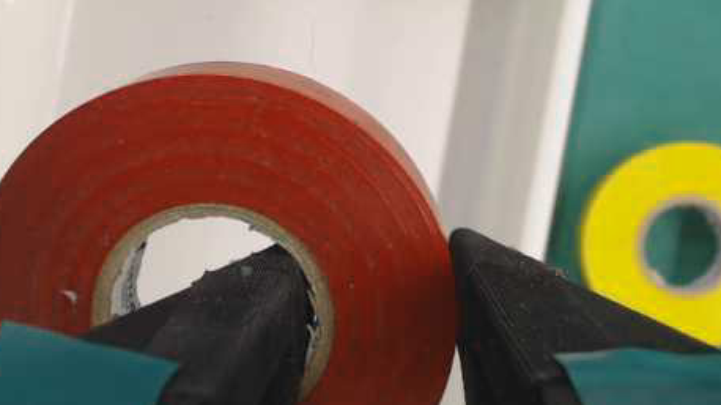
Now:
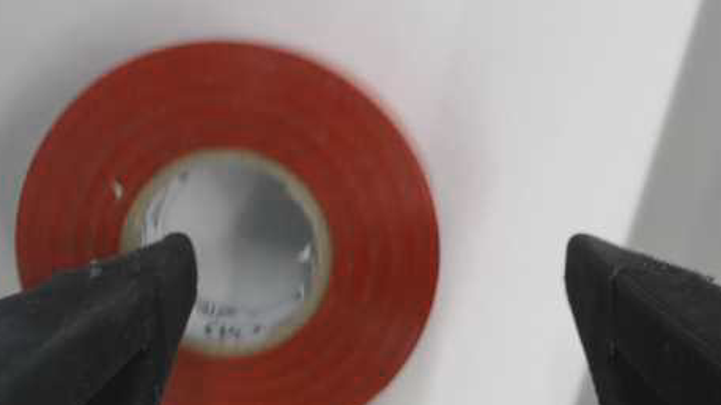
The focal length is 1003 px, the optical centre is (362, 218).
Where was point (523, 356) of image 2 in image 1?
hidden
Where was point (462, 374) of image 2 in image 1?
hidden
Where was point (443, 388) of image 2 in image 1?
hidden
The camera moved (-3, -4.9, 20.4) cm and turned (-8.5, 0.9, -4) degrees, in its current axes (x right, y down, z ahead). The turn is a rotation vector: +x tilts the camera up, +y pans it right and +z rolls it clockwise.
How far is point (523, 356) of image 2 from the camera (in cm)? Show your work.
In image 1: hidden, so can't triangulate
Depth by eye ≈ 19.4 cm
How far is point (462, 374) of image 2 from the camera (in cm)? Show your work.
In image 1: hidden, so can't triangulate
Depth by eye ≈ 19.5 cm
